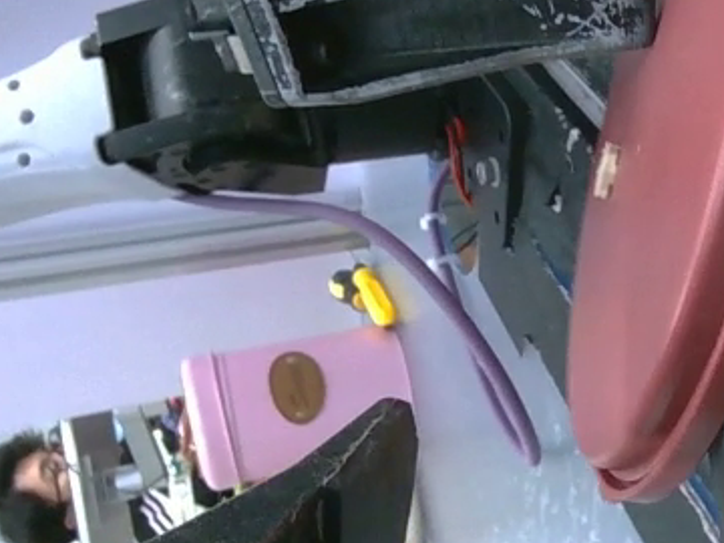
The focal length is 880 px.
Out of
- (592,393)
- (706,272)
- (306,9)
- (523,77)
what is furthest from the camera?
(523,77)

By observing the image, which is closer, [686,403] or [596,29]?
[686,403]

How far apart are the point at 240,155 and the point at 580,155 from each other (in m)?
0.149

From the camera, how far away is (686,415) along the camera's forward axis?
0.135 meters

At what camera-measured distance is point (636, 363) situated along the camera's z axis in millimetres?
147

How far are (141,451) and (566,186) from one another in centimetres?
87.9

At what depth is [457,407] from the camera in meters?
0.538

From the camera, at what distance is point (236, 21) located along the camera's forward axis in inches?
7.88

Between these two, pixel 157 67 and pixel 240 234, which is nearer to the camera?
pixel 157 67

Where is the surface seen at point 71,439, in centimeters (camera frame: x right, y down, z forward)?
(-32.5, 19.5, 112.0)

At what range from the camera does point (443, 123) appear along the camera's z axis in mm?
415

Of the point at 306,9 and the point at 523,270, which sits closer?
the point at 306,9

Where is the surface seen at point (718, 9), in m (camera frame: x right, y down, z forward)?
(0.057, -0.043, 0.134)

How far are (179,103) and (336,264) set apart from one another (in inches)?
15.72

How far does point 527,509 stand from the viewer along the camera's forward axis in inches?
16.70

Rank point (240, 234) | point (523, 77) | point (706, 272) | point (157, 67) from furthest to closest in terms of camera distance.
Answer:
1. point (240, 234)
2. point (157, 67)
3. point (523, 77)
4. point (706, 272)

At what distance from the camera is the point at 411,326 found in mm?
642

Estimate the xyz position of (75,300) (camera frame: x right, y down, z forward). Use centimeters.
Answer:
(-21.5, 2.3, 75.2)

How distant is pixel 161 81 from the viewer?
38.8 cm

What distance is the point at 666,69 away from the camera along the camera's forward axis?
0.531ft

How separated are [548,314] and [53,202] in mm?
220

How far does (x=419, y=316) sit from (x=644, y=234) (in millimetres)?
453

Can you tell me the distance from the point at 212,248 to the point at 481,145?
0.383m
